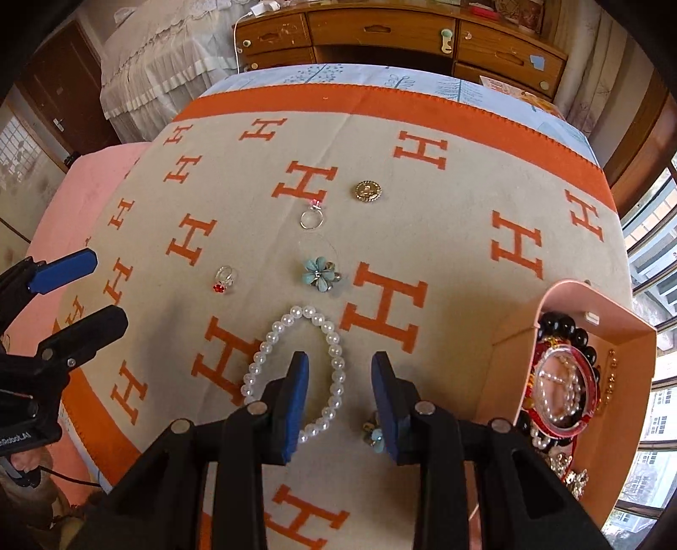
### How far is the spot at x=480, y=207 from where the picture was taken?
Around 16.9 cm.

### camera to the spot at x=518, y=250 distance pls
Around 15.4 cm.

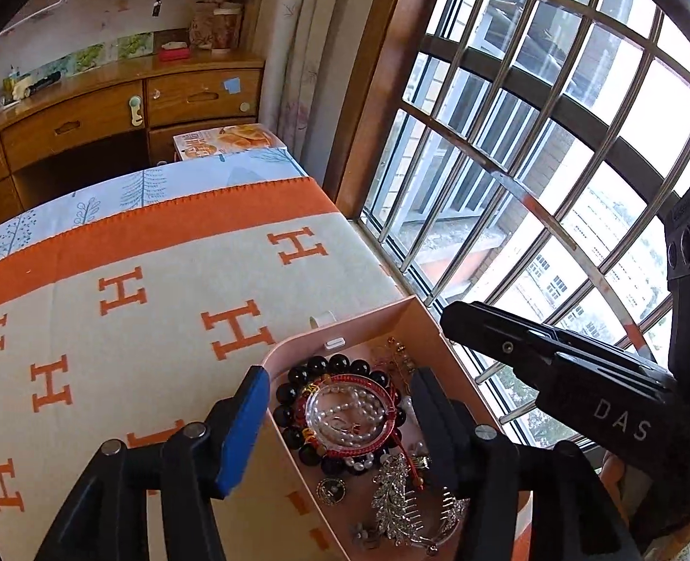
### How far is the spot at x=89, y=249 from where the picture was taken?
Around 22.5 cm.

### camera to the spot at x=276, y=387 distance pls
Around 18.9 cm.

